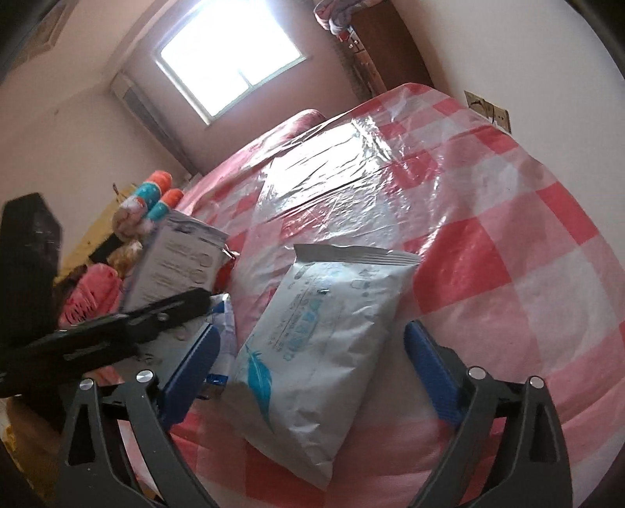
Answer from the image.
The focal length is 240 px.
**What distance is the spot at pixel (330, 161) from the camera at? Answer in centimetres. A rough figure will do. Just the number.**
31

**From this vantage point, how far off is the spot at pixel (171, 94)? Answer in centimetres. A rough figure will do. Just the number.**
204

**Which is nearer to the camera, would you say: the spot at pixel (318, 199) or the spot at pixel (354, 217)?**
spot at pixel (354, 217)

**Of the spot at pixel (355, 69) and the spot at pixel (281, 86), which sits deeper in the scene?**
spot at pixel (281, 86)

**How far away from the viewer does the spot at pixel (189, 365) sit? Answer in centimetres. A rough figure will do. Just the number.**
8

